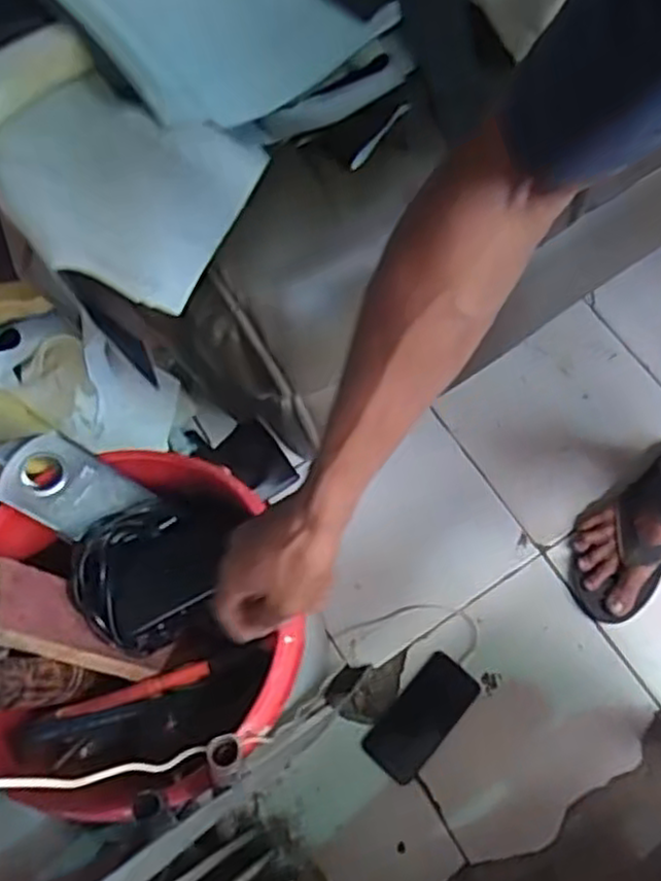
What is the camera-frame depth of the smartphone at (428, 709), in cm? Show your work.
Edges: (460, 665), (380, 768)
Actual size across the line of sight: about 16.4 cm
Size in pixels = sqrt((460 - 380)^2 + (768 - 665)^2) = 130 px
Focal length: about 740 px
Distance = focal length * actual size / size in pixels = 740 * 16.4 / 130 = 93.4 cm
